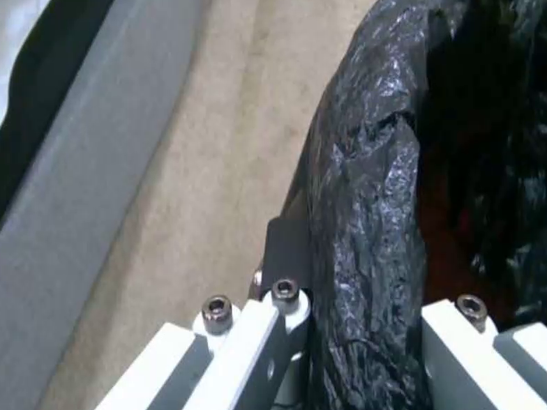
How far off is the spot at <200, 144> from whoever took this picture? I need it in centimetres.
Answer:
64.2
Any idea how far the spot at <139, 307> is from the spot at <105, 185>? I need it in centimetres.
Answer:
14.8
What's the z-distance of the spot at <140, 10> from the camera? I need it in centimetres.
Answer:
56.6
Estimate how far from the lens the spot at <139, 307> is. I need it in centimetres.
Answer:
51.7
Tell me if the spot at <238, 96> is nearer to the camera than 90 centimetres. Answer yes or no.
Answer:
yes
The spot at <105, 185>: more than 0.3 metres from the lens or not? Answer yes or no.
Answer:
yes
